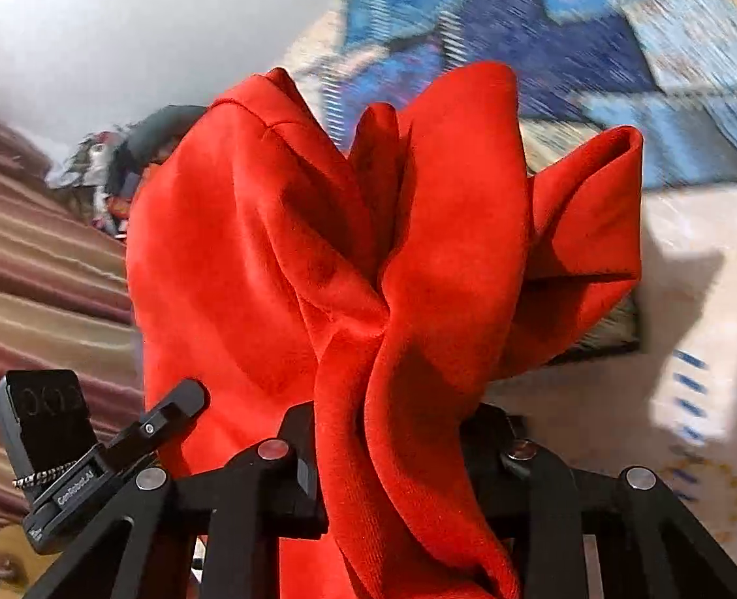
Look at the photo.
Range to the bed at pixel (728, 300)? In centimeters, please. Just the number.
11.4

Pick the farther one: the spot at (87, 74) or the spot at (351, 10).
spot at (87, 74)

Along the viewing direction, how far away is the spot at (296, 23)? In centimeters, please. Just the number.
112.2

The spot at (689, 83) and the spot at (79, 231): which is further from the camera?
spot at (79, 231)

depth from camera for the spot at (517, 511)
In centimeters, please. Just the number.
6.5

I'd like the distance from the camera to the spot at (234, 72). In centimeters, please. Just the number.
130.7

how far is the bed at pixel (728, 300) from the spot at (234, 72) in real life
In centimeters, please. Just the number.
162.0

